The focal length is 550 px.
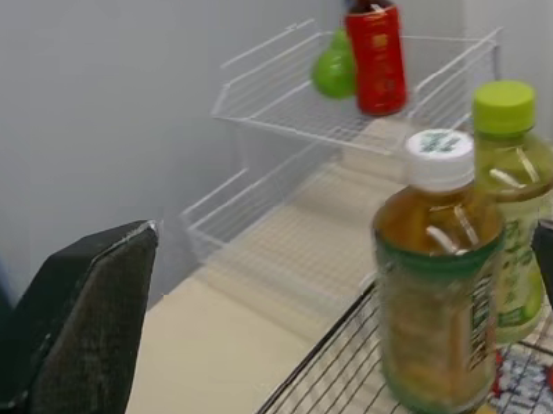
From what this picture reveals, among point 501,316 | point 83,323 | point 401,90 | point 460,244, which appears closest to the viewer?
point 83,323

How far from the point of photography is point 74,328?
6.8 centimetres

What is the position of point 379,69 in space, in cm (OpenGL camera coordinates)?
(11.1, 14.8, -57.9)

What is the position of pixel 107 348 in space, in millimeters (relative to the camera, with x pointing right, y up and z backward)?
(-23, -20, -78)

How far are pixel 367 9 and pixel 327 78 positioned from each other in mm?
107

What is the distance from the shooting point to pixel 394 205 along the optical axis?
255 millimetres

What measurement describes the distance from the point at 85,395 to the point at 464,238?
196mm

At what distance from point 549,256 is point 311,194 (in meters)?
0.687

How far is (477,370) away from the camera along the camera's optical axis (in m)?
0.273

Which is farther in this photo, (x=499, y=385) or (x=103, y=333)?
(x=499, y=385)

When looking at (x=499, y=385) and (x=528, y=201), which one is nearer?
(x=528, y=201)

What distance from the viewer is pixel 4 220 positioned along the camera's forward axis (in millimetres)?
671

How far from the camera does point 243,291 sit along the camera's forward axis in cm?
64.6

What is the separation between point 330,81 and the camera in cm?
64.6

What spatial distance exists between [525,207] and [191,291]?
0.467 m

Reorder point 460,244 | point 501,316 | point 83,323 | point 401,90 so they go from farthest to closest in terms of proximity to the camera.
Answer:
point 401,90
point 501,316
point 460,244
point 83,323

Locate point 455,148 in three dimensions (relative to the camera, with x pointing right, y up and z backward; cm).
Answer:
(7.6, 2.5, -22.7)

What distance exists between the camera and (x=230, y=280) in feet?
2.193

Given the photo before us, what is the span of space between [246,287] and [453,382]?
0.397m

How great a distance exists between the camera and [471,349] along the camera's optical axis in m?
0.265

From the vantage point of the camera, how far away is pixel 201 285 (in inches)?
26.47

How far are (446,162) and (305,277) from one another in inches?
16.72
